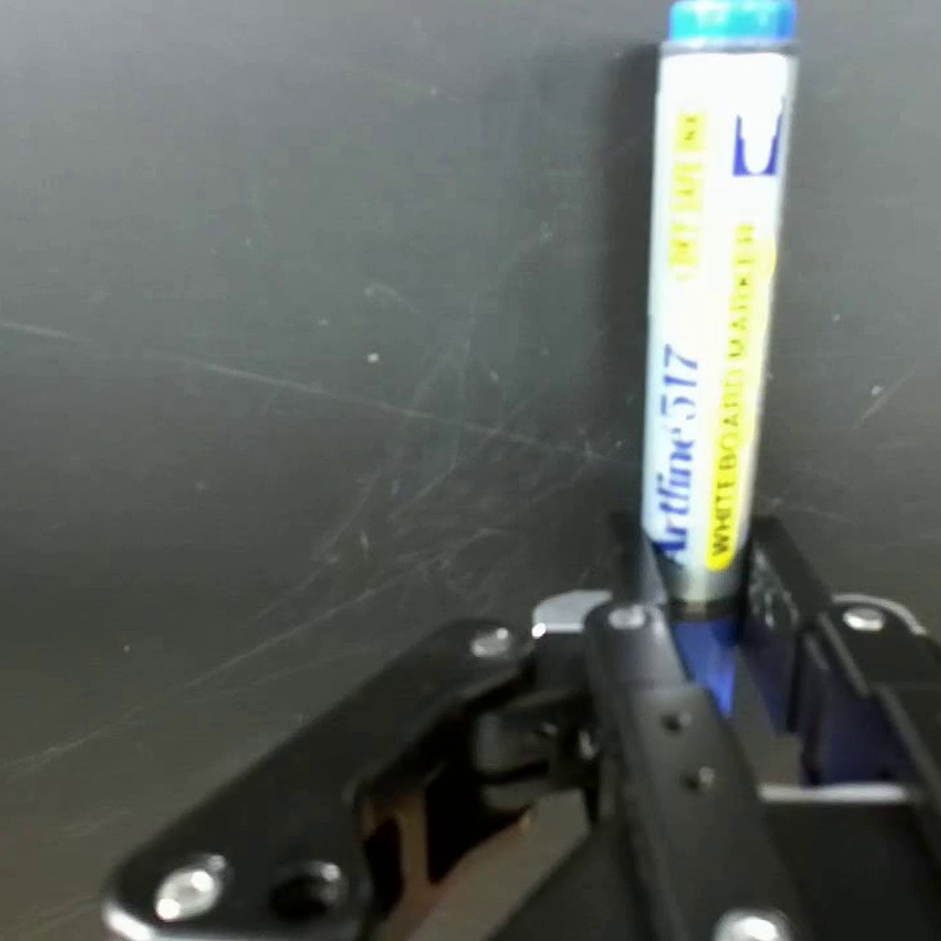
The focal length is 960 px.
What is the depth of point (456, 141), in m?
0.15
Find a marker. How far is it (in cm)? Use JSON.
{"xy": [731, 47], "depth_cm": 12.5}
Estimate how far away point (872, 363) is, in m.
0.17
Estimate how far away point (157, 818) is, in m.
0.19
